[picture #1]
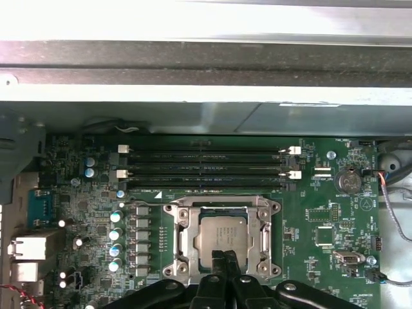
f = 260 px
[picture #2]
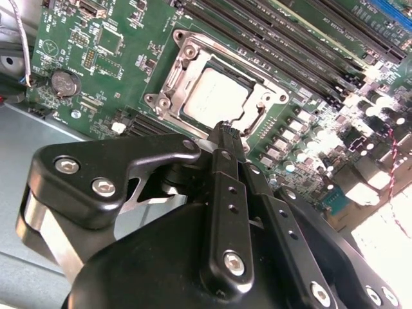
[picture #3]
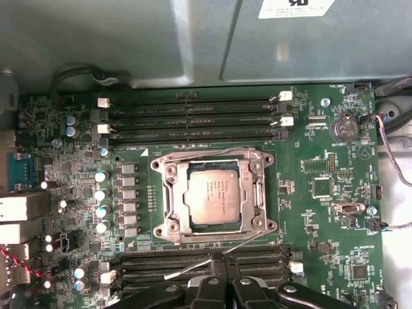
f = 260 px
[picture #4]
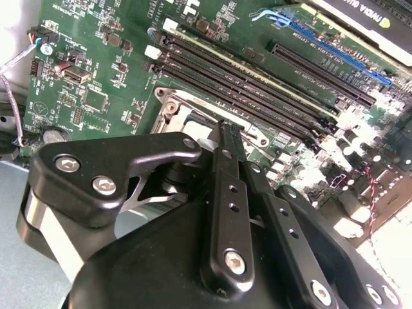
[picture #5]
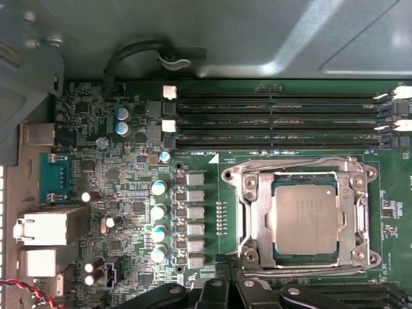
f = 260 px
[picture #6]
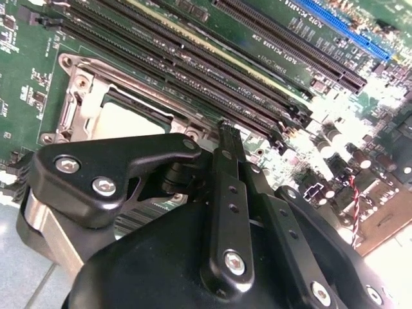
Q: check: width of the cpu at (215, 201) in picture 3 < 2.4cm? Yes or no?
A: no
